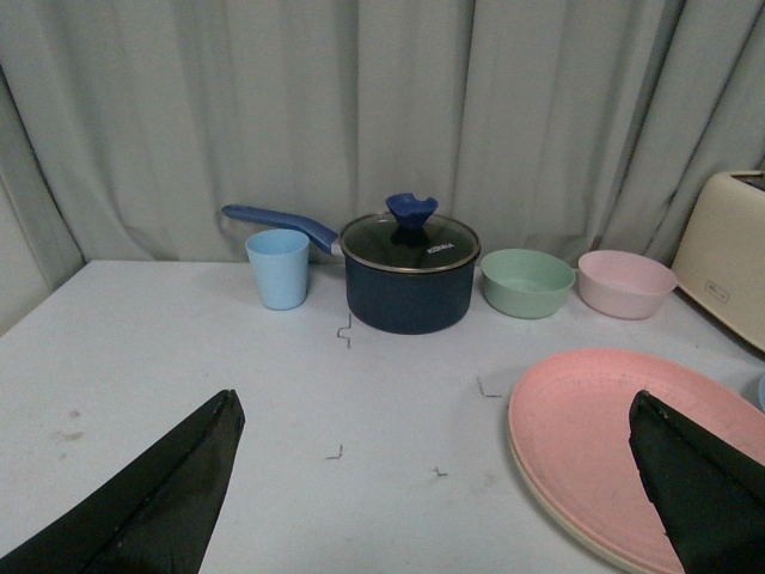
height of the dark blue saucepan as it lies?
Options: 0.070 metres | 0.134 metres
0.134 metres
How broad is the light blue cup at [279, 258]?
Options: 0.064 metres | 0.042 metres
0.064 metres
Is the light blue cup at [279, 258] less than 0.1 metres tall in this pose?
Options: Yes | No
Yes
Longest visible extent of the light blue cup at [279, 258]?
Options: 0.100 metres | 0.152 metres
0.100 metres
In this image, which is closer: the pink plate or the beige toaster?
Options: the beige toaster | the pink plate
the pink plate
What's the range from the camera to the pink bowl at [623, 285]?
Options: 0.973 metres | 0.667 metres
0.667 metres
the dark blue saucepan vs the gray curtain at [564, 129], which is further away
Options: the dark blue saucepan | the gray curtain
the gray curtain
